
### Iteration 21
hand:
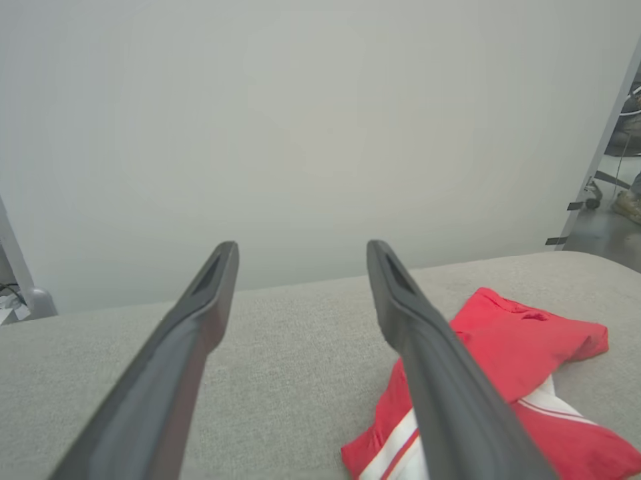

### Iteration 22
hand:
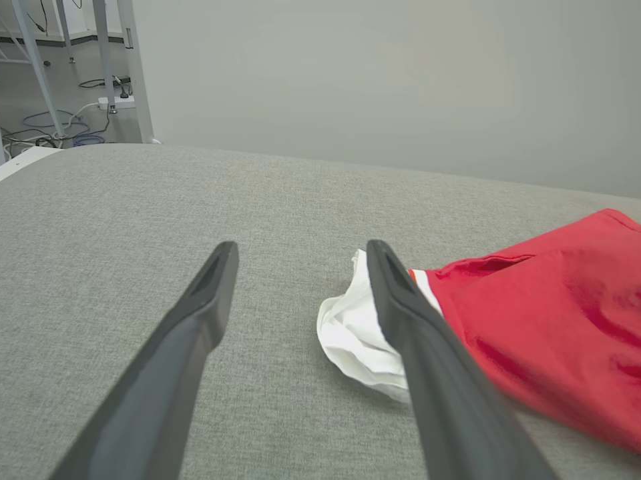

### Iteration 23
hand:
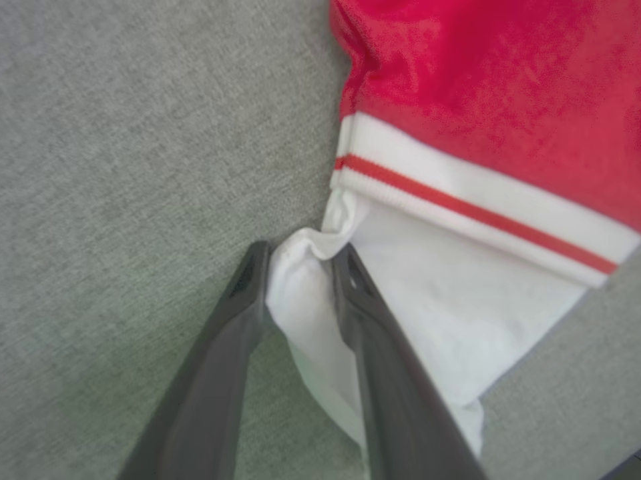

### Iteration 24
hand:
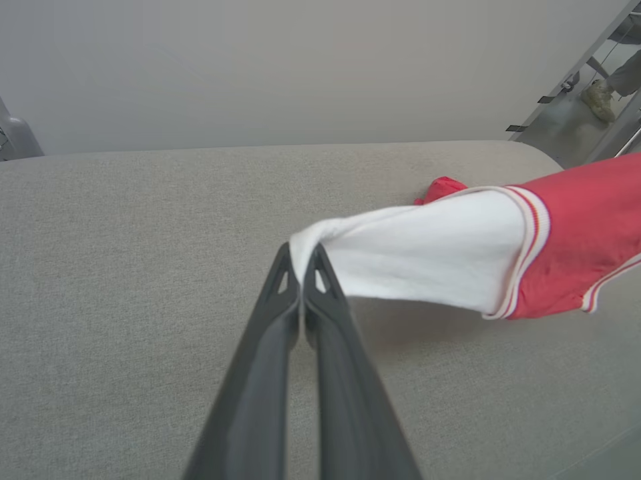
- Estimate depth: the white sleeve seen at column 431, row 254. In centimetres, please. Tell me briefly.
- About 14.2 centimeters.
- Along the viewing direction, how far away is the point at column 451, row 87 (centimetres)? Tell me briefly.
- Its depth is about 73.1 centimeters.
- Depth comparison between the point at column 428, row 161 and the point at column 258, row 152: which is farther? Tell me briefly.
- The more distant is the point at column 428, row 161.
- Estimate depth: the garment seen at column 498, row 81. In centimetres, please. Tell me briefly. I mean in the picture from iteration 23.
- 9.5 centimeters.
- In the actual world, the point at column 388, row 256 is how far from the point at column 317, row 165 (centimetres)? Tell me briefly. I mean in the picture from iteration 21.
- Somewhere around 51.9 centimeters.
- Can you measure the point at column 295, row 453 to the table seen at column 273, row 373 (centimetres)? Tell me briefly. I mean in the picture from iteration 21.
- About 7.8 centimeters, straight-line.
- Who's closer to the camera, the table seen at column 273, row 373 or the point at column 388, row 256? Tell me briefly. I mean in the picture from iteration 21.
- The point at column 388, row 256.
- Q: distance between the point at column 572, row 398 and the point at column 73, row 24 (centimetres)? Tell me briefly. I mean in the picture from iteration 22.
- I get 303.2 centimeters.
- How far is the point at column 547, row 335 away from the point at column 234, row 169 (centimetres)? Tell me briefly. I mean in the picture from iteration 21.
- Close to 48.5 centimeters.
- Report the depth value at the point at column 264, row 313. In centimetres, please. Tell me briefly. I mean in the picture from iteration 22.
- Looks like 21.9 centimeters.
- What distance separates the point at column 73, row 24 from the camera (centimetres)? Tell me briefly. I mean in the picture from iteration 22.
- Somewhere near 199.9 centimeters.
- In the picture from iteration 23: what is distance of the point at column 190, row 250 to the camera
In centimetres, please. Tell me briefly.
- Around 9.1 centimeters.
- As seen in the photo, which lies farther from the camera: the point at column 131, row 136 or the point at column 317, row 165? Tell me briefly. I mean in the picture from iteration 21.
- I'd go with the point at column 317, row 165.
